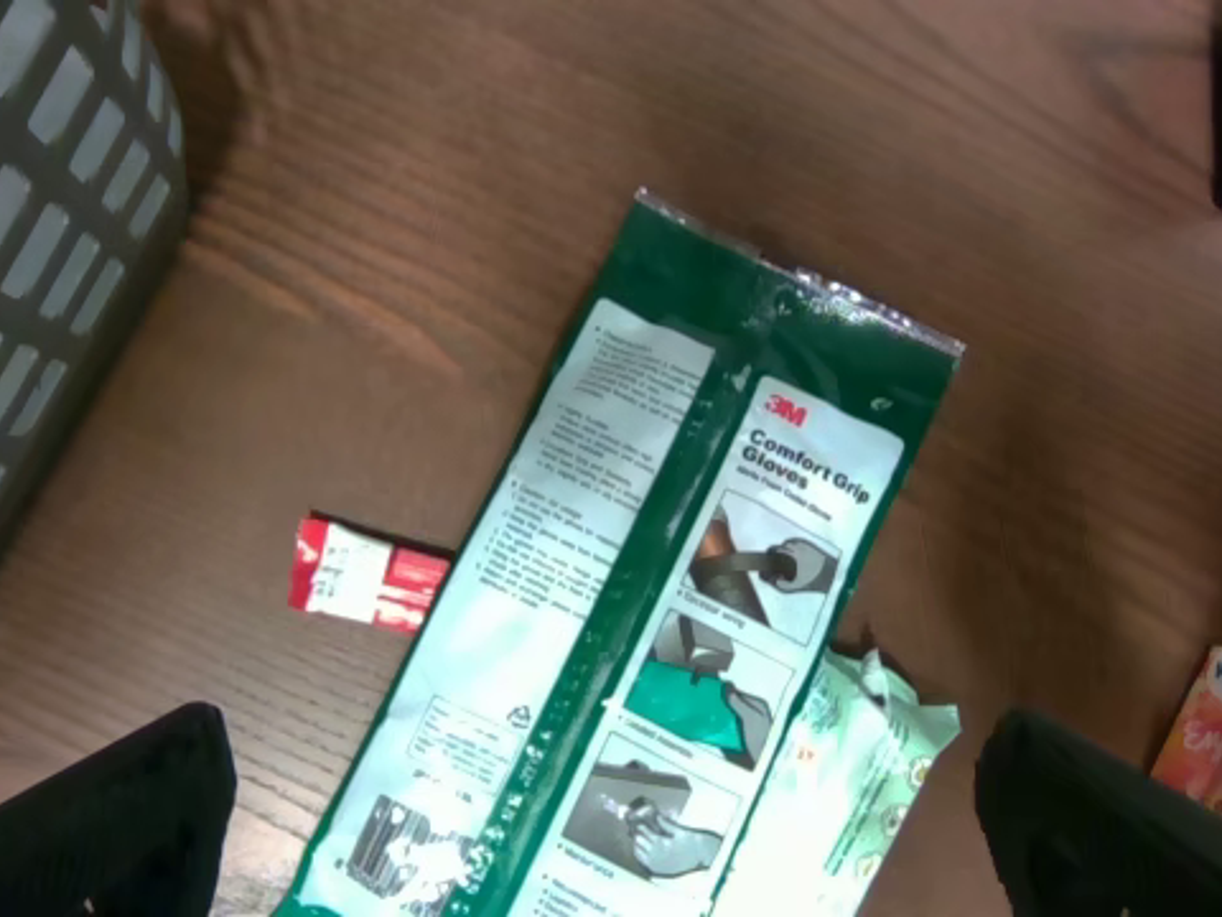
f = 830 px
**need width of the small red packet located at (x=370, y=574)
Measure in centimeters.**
approx. 3.2 centimeters

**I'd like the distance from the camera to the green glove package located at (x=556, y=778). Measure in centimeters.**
approx. 28.4 centimeters

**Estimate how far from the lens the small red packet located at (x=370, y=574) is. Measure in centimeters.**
approx. 30.4 centimeters

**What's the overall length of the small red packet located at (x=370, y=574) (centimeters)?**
approx. 5.3 centimeters

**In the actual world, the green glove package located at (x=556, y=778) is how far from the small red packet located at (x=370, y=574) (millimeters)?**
approx. 99 millimeters

